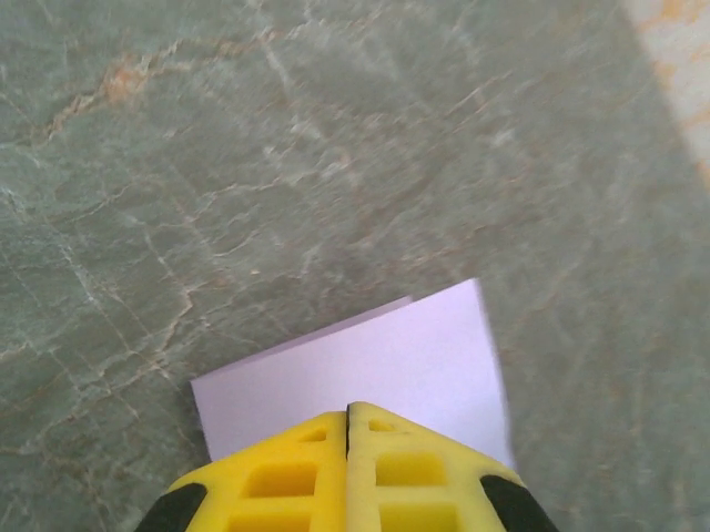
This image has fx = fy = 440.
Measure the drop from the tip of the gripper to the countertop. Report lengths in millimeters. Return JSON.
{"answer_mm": 53}

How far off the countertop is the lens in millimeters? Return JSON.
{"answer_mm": 135}

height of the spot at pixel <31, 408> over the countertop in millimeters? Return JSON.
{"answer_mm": 0}

